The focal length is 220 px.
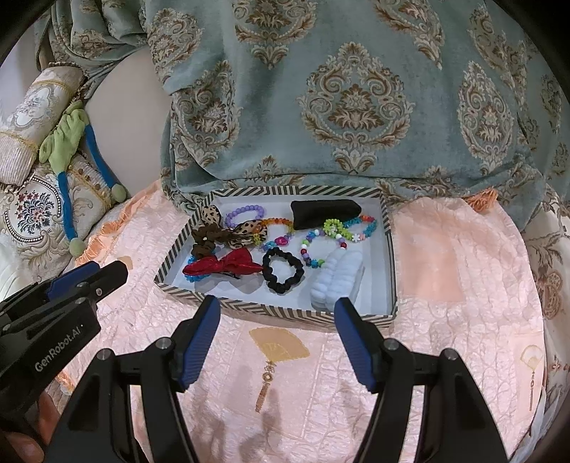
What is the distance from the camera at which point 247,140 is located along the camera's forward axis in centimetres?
40.9

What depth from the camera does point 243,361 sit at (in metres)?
0.225

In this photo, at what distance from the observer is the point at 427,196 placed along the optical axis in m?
0.304

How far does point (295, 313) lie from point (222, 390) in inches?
4.87

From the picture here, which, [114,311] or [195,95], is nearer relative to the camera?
[114,311]

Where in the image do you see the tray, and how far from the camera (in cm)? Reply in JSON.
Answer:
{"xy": [285, 313], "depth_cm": 23.7}

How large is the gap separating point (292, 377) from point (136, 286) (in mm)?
310

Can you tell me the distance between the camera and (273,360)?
22.1 cm

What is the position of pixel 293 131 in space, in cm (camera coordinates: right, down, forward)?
(3.4, -21.2, 37.6)

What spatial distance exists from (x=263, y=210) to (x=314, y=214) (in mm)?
107

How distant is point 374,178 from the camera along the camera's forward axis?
368mm

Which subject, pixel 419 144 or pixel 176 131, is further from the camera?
pixel 176 131

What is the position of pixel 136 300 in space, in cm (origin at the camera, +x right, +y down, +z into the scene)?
(-23.2, 9.6, 30.3)

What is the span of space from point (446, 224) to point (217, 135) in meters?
0.490

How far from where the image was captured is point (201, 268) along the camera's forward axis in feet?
0.975

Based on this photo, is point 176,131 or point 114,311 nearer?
point 114,311

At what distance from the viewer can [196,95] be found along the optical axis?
37.2 centimetres

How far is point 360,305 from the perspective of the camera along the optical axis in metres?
0.244
